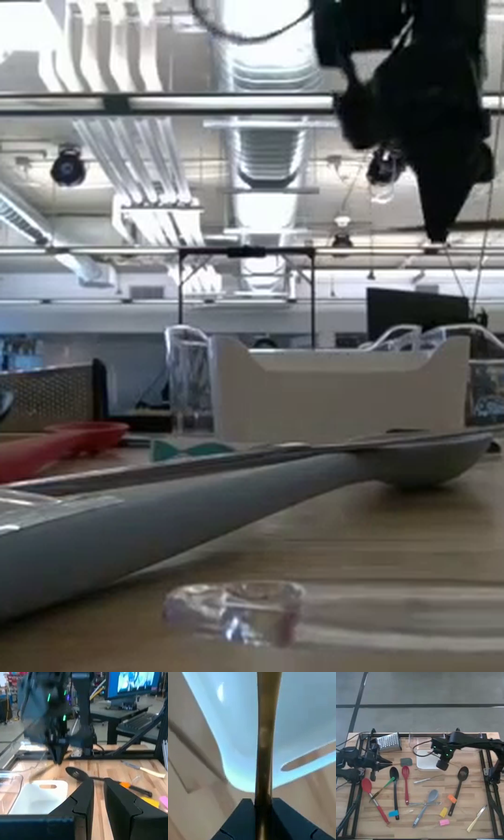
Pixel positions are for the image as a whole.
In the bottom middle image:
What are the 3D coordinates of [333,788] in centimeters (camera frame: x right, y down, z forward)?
(8.9, 3.5, 27.2)

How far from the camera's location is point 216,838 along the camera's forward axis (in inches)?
2.68

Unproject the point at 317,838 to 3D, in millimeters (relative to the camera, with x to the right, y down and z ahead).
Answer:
(18, 23, 69)

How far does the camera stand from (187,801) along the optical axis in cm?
27.0

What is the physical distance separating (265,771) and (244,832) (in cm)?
3.0

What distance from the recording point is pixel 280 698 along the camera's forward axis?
24.3cm

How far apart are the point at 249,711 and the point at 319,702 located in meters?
0.07

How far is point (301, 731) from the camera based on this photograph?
0.799 ft

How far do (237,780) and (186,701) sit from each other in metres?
0.11

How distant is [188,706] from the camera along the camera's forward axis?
0.25m

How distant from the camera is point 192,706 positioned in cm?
24.7

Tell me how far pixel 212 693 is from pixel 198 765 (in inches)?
2.98

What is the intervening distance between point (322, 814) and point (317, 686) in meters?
0.14

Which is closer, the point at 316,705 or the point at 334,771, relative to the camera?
the point at 316,705

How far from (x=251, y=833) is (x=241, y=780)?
11.4 cm

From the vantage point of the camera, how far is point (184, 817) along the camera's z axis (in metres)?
0.27

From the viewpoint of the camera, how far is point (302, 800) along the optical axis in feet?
0.90

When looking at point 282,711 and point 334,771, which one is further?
point 334,771

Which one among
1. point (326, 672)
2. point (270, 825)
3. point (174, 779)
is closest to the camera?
point (270, 825)

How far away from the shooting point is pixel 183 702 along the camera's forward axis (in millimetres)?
246

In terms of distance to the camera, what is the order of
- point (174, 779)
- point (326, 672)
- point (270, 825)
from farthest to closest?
point (174, 779)
point (326, 672)
point (270, 825)

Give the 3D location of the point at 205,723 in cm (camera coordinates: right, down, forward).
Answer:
(-4.8, -3.3, 25.1)
